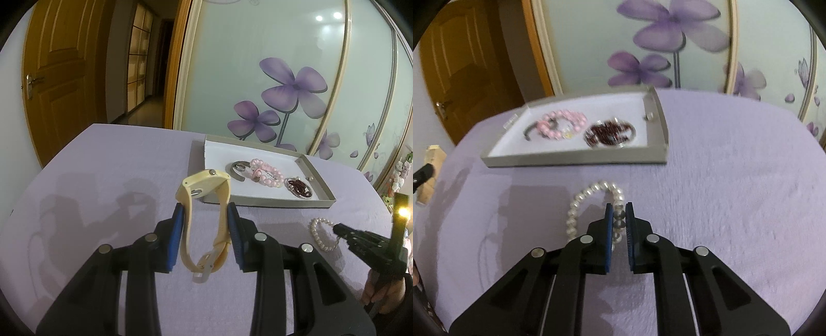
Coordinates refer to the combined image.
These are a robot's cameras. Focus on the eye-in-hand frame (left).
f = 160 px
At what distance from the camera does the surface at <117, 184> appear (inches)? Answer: 9.4 inches.
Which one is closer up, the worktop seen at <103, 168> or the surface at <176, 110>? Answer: The worktop seen at <103, 168>.
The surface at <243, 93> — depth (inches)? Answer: 26.1 inches.
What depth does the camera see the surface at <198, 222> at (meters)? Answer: 0.215 meters.
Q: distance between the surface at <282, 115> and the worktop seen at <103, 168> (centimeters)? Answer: 80.1 centimeters.
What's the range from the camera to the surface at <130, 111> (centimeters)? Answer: 245.6 centimeters.
